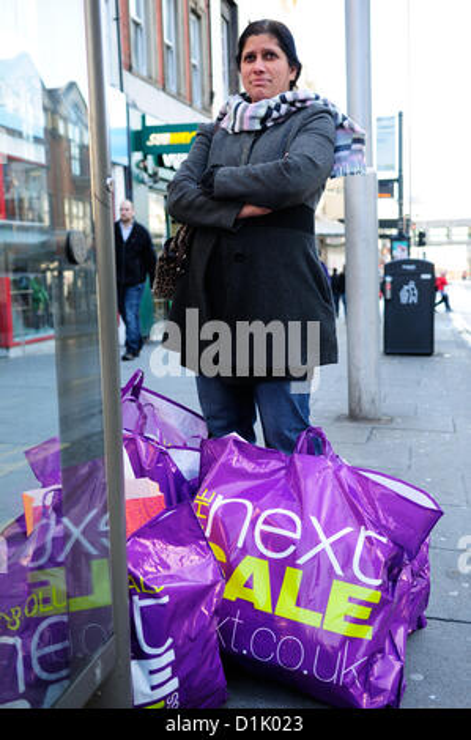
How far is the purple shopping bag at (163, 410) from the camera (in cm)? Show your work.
Edge pixels: (121, 391), (199, 449)
Actual span ~ 33.6 cm
Span in the image = sqrt((199 - 121)**2 + (449 - 391)**2) = 97 px
Focal length ~ 780 px
Distance from the camera = focal length * actual span / span in the image = 780 * 33.6 / 97 = 270.2 cm
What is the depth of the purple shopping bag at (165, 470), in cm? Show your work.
Edge pixels: (124, 433), (192, 498)
Actual span ~ 27.3 cm
Span in the image = sqrt((192 - 124)**2 + (498 - 433)**2) = 94 px
Distance from the camera = focal length * actual span / span in the image = 780 * 27.3 / 94 = 226.5 cm
